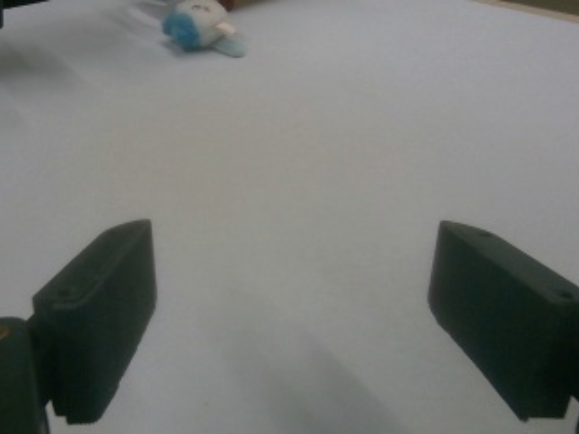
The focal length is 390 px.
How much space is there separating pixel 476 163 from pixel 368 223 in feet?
0.279

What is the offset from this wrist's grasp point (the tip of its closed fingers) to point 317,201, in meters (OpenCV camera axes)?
(0.015, -0.015, 0.101)

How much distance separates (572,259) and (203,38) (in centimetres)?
30.8

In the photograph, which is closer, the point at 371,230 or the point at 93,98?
the point at 371,230

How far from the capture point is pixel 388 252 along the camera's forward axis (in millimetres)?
190

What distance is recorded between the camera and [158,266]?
0.591ft

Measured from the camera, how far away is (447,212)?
0.688 ft

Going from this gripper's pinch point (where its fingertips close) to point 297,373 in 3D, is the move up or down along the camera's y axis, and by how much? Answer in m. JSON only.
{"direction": "down", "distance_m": 0.052}

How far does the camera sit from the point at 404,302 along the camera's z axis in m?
0.171

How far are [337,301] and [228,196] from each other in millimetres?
85

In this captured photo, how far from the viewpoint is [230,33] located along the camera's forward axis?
1.149ft

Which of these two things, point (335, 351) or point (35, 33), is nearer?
point (335, 351)

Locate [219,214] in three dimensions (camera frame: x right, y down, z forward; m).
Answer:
(-0.037, -0.001, 0.206)

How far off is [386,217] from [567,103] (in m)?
0.182

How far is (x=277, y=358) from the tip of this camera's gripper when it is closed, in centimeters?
6.2

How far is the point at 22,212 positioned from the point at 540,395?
234 mm

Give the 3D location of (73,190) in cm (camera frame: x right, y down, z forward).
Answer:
(-12.4, -1.5, 21.7)

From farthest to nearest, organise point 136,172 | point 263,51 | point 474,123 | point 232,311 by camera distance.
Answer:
point 263,51 → point 474,123 → point 136,172 → point 232,311

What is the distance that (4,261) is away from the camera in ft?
0.593

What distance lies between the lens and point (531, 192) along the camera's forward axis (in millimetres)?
221

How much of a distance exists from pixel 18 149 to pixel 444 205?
264mm

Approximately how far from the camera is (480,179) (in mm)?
228

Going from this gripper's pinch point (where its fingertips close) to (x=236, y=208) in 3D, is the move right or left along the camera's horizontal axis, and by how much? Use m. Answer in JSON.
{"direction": "left", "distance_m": 0.028}

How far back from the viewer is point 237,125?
0.871 feet

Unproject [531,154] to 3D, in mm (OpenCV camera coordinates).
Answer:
(143, -37, 245)

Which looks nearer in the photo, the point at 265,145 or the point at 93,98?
the point at 265,145

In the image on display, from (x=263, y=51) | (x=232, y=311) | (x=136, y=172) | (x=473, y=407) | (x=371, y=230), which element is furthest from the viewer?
(x=263, y=51)
